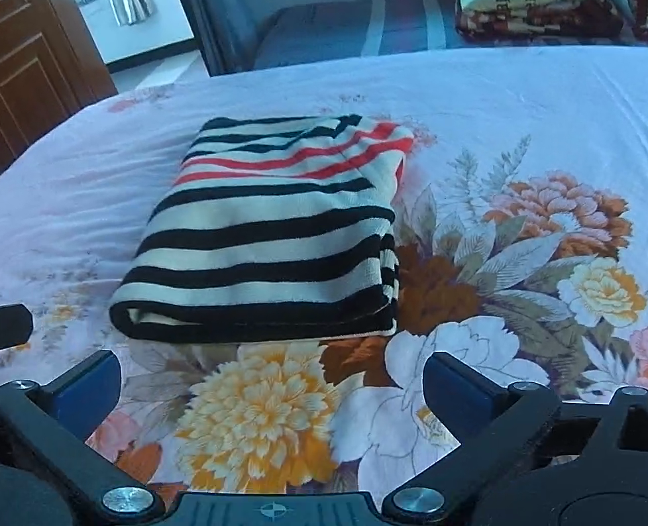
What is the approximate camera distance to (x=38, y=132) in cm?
210.1

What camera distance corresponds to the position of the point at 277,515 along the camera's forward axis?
5.7 cm

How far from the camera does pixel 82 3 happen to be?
3.399 m

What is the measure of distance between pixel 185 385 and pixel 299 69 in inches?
21.10

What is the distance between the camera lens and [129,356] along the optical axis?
350 millimetres

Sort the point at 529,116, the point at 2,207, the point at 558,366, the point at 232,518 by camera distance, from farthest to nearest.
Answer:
1. the point at 2,207
2. the point at 529,116
3. the point at 558,366
4. the point at 232,518

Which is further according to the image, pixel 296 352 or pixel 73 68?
pixel 73 68

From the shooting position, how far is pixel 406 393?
0.946 feet

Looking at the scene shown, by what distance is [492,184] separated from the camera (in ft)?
1.329

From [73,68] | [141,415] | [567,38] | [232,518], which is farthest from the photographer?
[73,68]

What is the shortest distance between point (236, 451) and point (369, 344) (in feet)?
0.355

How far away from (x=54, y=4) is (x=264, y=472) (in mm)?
2662

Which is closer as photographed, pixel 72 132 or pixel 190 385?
pixel 190 385

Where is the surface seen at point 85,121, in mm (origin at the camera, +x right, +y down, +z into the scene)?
(-403, -240, 752)

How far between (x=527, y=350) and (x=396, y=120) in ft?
1.060

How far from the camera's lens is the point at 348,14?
1.715 meters

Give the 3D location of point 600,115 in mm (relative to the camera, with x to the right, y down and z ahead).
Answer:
(298, -150, 452)

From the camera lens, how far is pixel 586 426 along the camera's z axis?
0.265ft

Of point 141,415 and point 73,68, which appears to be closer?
point 141,415

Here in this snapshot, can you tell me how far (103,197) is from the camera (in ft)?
1.751

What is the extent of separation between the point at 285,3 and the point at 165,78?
1709 mm

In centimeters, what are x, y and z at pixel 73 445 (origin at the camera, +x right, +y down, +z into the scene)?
(-3.9, 3.0, 6.8)

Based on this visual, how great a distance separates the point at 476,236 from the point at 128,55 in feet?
13.160
